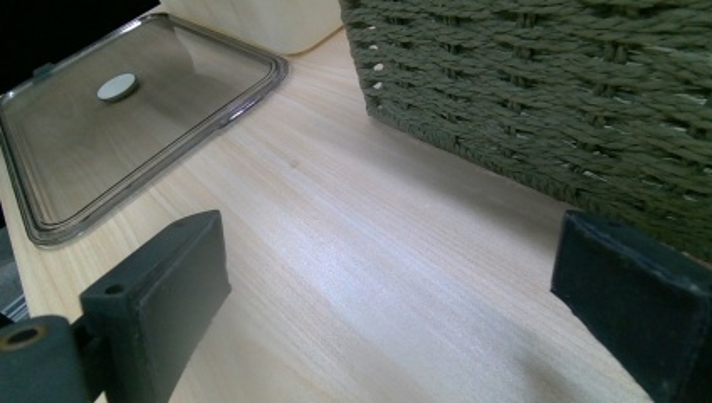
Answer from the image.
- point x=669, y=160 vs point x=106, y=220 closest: point x=669, y=160
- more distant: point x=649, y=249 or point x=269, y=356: point x=269, y=356
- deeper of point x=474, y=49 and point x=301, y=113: point x=301, y=113
